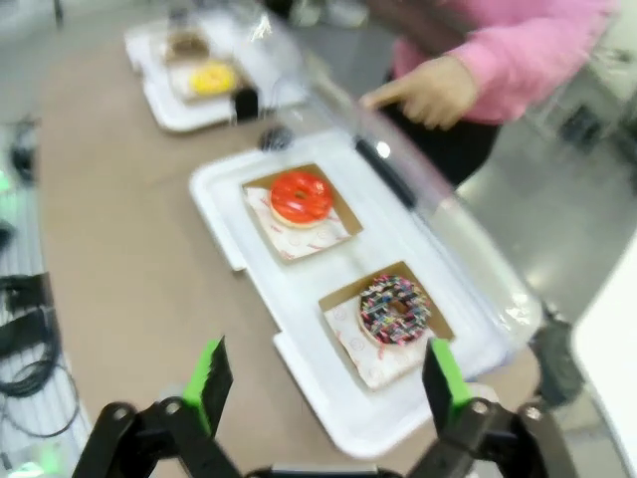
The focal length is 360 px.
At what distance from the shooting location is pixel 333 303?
456 mm

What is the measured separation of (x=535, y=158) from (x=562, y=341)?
71.24 inches

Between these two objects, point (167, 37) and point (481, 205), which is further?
point (481, 205)

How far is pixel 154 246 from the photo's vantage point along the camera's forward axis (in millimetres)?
471

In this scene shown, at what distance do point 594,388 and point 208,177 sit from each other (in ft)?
2.53

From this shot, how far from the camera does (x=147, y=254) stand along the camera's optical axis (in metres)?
0.46

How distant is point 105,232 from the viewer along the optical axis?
46.5cm

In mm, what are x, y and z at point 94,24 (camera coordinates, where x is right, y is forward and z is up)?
(-2074, 2384, 2054)

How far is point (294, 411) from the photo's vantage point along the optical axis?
39.8 centimetres

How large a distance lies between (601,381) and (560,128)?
10.516ft

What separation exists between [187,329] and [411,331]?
0.28 meters

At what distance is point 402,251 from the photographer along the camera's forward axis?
0.54 meters

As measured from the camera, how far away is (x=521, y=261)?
1807mm

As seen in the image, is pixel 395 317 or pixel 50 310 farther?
pixel 50 310

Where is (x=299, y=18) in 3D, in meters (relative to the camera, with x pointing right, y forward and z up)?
(-0.183, 2.778, 2.056)

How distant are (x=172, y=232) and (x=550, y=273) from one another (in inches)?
81.23

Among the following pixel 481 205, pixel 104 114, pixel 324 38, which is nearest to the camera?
pixel 104 114

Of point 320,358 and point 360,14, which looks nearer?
point 320,358

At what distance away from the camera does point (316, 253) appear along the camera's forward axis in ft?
1.65

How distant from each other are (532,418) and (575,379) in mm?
1347

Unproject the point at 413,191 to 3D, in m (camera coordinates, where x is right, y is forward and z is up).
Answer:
(0.092, 0.342, 0.055)

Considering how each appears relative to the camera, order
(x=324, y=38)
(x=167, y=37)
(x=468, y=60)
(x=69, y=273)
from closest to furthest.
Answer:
(x=468, y=60), (x=69, y=273), (x=167, y=37), (x=324, y=38)

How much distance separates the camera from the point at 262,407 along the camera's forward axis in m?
0.39
